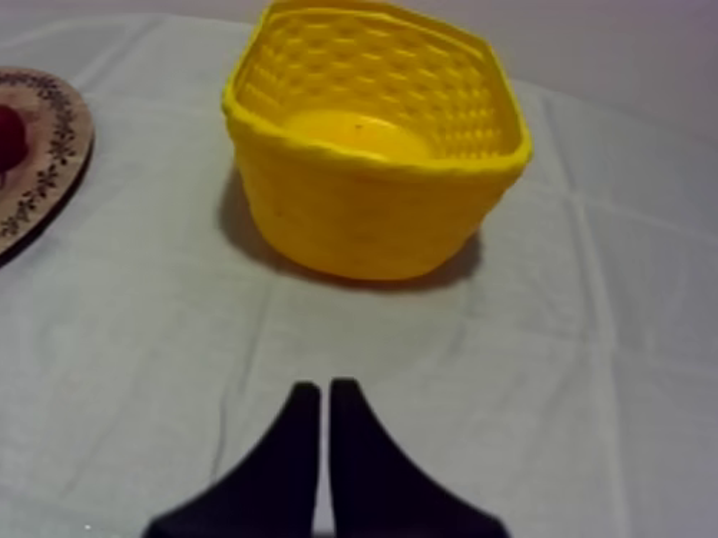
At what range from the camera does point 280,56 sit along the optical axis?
41.0 cm

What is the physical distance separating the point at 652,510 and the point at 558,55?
51.2 cm

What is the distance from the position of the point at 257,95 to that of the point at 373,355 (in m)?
0.191

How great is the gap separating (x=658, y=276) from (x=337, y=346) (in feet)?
0.937

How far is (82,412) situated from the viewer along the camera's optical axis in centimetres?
25.2

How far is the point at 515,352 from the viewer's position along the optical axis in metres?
0.337

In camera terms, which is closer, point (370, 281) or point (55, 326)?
point (55, 326)

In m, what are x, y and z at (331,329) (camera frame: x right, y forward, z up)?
(-0.016, 0.322, -0.035)

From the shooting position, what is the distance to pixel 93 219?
1.128 feet

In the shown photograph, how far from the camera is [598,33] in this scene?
0.573m

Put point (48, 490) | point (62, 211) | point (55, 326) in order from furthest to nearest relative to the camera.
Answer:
point (62, 211) → point (55, 326) → point (48, 490)

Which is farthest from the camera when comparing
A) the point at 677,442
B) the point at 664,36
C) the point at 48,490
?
the point at 664,36

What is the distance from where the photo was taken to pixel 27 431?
0.237m

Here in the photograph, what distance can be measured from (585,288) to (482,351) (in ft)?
0.379

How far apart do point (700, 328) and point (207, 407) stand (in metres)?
0.374

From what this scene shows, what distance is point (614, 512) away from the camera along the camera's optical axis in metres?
0.270

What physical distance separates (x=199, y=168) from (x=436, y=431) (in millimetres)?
253

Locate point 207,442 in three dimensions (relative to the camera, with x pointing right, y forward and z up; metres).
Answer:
(-0.075, 0.259, -0.086)

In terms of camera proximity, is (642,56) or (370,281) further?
(642,56)

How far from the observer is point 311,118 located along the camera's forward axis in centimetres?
46.0

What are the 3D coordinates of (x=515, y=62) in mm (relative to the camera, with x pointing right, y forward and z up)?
(184, 604, 242)

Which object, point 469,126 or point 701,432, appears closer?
point 701,432

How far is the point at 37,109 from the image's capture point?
40.3 centimetres
